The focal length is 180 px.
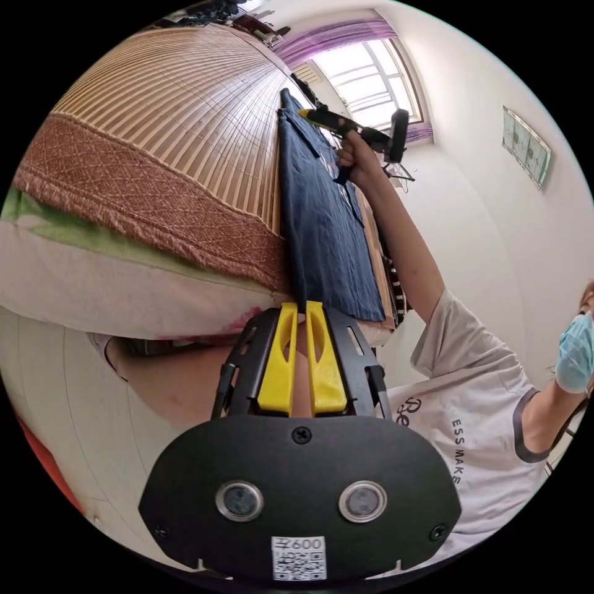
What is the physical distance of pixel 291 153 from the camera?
33.6 cm

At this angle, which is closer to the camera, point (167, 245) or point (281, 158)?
point (167, 245)

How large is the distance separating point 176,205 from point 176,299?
97mm

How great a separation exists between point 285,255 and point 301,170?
25.7cm

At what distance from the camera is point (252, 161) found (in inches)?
9.52

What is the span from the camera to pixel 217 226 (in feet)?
0.582

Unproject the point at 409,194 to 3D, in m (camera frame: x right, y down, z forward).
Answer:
(2.520, -2.452, 3.096)

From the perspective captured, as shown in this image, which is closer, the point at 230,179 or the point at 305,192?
the point at 230,179

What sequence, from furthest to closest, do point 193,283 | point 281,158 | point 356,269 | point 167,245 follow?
1. point 356,269
2. point 281,158
3. point 193,283
4. point 167,245

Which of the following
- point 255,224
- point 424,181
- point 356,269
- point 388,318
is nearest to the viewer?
point 255,224

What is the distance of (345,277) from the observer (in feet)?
1.543

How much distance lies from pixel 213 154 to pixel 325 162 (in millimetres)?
599

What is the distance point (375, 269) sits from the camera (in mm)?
983

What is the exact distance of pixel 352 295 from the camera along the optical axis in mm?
524

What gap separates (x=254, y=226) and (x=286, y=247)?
0.069m

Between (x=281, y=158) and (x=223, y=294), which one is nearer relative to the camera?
(x=223, y=294)

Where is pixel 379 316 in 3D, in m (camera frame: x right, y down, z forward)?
(0.414, 0.074, 0.845)

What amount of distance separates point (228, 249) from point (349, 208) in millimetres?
780

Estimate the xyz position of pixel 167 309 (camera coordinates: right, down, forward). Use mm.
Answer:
(-141, 8, 157)

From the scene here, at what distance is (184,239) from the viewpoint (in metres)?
0.139

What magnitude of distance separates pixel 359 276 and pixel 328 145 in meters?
0.773

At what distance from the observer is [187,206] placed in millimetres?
142

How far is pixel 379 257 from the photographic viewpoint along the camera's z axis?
48.09 inches
